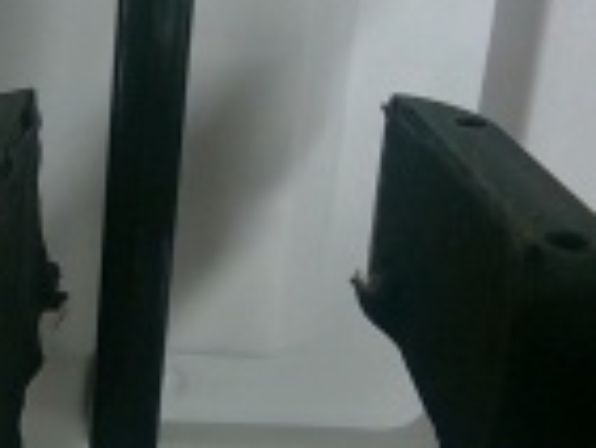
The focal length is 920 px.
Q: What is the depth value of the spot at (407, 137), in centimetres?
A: Its depth is about 10.1 centimetres.
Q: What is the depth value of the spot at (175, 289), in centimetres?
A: Its depth is about 14.6 centimetres.
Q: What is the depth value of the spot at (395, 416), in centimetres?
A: Its depth is about 16.5 centimetres.
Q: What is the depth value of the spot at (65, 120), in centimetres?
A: Its depth is about 13.7 centimetres.
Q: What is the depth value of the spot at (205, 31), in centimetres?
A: Its depth is about 13.7 centimetres.
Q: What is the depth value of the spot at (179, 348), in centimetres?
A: Its depth is about 15.0 centimetres.
